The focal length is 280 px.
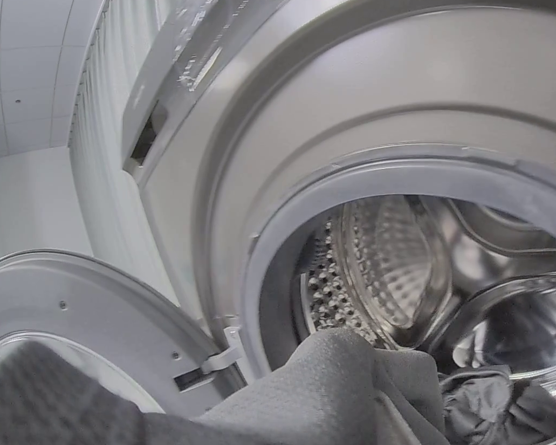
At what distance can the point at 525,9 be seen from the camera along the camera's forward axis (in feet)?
0.200

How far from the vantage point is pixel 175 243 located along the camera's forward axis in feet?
0.990

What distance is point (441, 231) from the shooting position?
0.358m

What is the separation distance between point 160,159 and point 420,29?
254mm

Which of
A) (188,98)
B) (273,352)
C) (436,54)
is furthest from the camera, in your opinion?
(273,352)

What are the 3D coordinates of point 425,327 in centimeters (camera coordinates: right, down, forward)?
(25.0, 18.3, 42.1)

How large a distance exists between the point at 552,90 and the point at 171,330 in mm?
325

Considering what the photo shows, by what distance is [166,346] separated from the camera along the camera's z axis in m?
0.259

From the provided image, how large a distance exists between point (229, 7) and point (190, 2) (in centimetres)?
6.5

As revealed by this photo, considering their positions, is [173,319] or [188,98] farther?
[173,319]

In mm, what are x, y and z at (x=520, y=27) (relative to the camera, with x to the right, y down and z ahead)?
(82, -76, 66)

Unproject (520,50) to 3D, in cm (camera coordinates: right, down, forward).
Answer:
(8.4, -6.7, 7.0)

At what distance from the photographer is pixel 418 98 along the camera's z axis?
0.107 meters

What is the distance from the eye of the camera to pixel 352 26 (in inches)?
4.52

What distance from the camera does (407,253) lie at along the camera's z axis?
424mm

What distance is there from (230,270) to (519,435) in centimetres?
36.3

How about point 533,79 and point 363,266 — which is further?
point 363,266

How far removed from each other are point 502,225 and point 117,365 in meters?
0.480

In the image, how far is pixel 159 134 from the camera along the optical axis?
270 millimetres

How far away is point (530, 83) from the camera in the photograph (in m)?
0.071

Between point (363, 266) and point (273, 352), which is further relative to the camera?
point (363, 266)

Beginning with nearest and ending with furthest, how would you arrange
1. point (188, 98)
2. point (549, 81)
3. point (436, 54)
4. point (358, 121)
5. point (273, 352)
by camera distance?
point (549, 81) < point (436, 54) < point (358, 121) < point (188, 98) < point (273, 352)

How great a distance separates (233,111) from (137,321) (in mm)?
211
